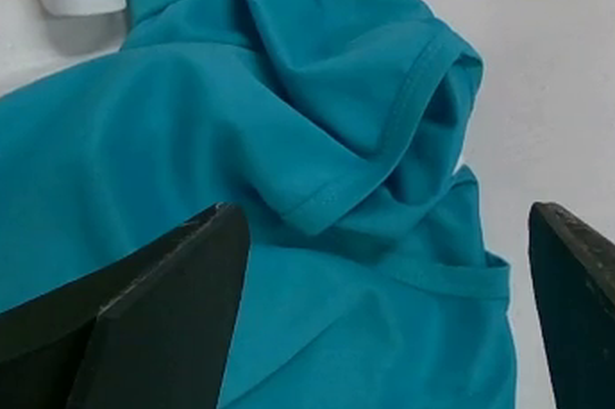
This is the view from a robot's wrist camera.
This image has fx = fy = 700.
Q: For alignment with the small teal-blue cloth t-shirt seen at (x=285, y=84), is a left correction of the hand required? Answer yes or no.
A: yes
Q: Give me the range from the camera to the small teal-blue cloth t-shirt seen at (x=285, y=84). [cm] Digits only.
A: 29.8
